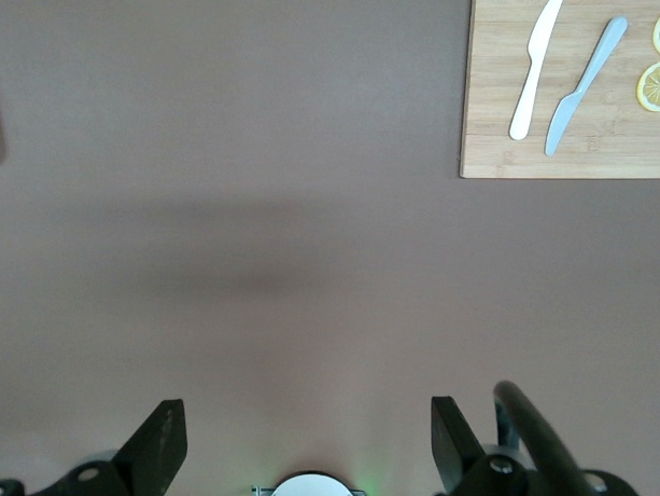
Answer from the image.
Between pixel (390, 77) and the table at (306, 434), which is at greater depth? the table at (306, 434)
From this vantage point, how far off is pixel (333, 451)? around 26.1 inches
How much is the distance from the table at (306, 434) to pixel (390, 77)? around 21.2 inches
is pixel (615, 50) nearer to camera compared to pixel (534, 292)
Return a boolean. true
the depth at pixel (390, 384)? around 24.9 inches
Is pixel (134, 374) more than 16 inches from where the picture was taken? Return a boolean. true
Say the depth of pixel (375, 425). around 25.7 inches
